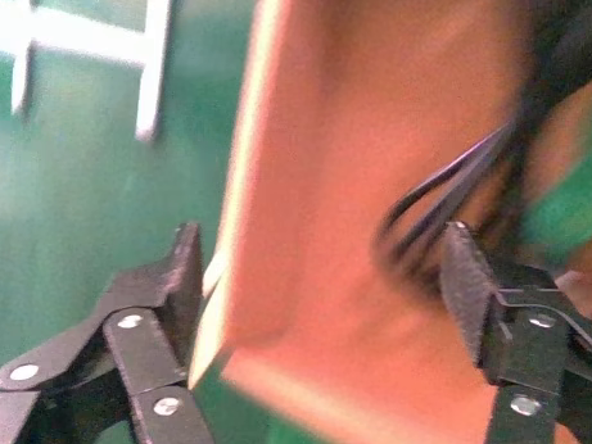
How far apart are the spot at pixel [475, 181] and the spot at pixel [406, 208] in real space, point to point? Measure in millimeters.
I'd say 54 mm.
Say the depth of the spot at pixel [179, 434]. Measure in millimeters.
The spot at pixel [179, 434] sits about 84 mm away.
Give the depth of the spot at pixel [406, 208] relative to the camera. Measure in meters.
Around 0.307 m.
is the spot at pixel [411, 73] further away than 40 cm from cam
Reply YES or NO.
NO
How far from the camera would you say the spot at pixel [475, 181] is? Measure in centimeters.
Close to 25.9 cm.
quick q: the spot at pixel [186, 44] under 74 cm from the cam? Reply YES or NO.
YES
